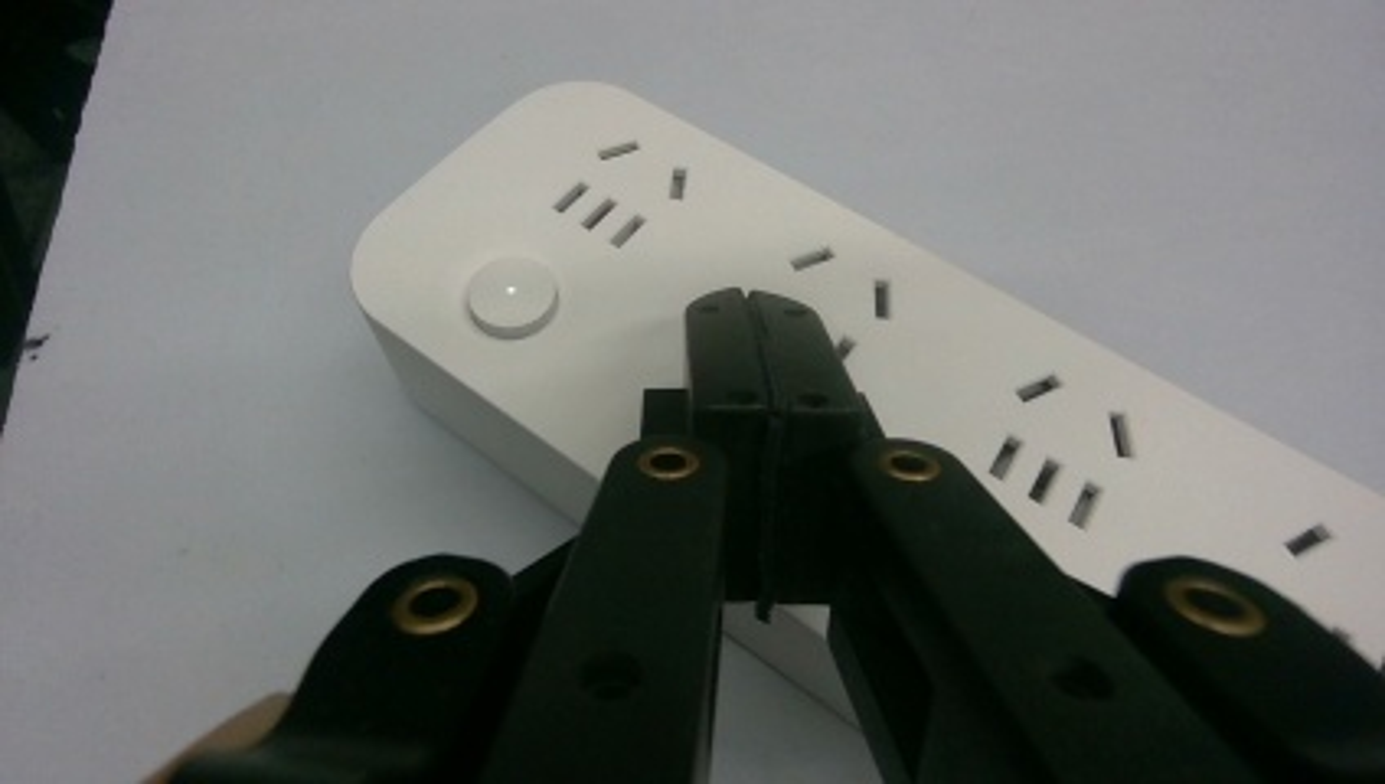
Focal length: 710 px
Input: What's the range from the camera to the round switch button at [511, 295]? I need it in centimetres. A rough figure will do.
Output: 11 centimetres.
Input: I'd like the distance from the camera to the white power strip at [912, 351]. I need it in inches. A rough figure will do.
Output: 4 inches.
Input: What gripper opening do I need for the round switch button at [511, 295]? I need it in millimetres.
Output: 14 millimetres.
